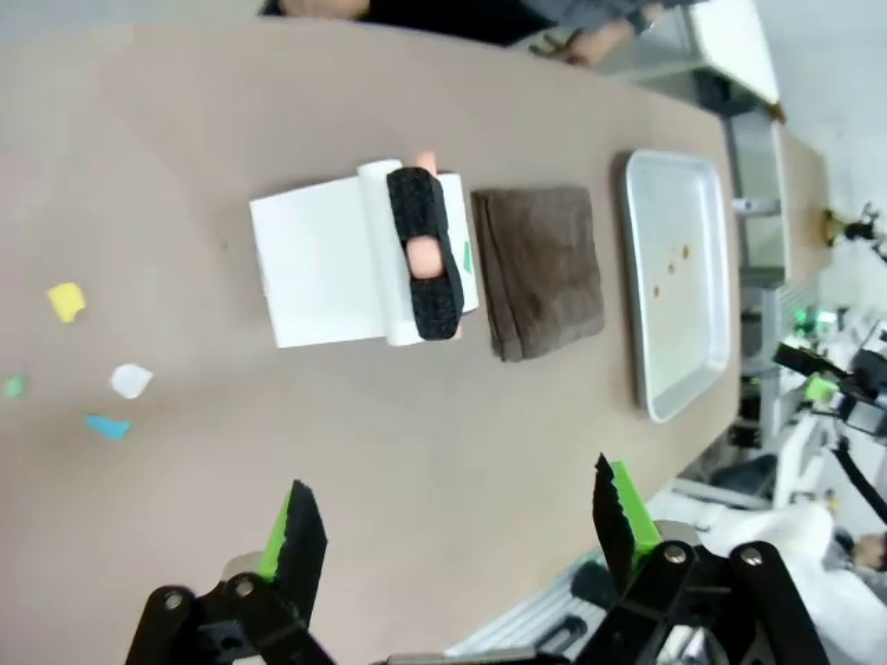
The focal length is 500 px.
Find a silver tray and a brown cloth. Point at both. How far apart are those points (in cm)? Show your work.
Silver tray: at (675, 234), depth ≈ 68.3 cm
Brown cloth: at (534, 232), depth ≈ 47.2 cm
Gap across the image ≈ 26.0 cm
Depth gap = 68.3 - 47.2 = 21.1 cm
Distance = sqrt(gap across the image^2 + depth gap^2) = sqrt(26.0^2 + 21.1^2) = 33.5 cm
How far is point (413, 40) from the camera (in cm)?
37.3
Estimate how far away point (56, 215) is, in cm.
22.6
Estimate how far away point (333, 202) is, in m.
0.295
